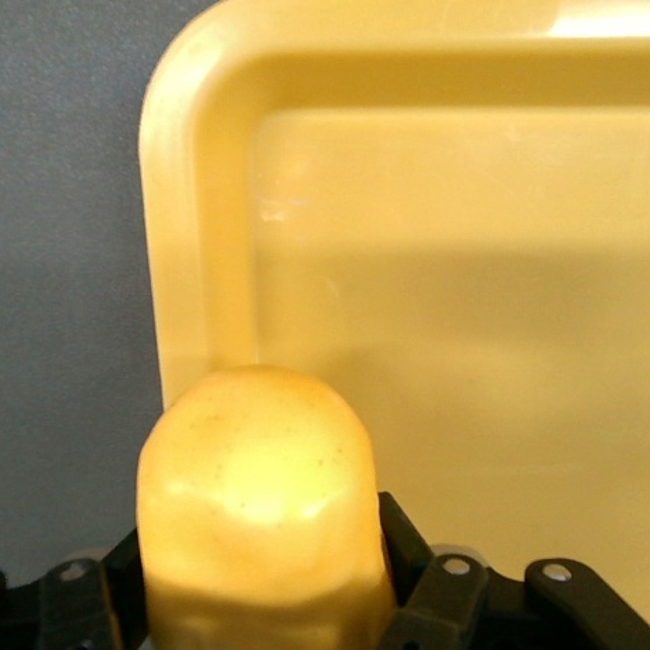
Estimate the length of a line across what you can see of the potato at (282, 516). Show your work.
Actual size ≈ 4.8 cm
Edge pixels: (139, 532), (378, 506)
Size in the image = sqrt((378 - 139)^2 + (532 - 506)^2) = 240 px
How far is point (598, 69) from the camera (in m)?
0.145
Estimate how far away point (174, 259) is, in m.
0.141
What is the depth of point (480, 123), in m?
0.159
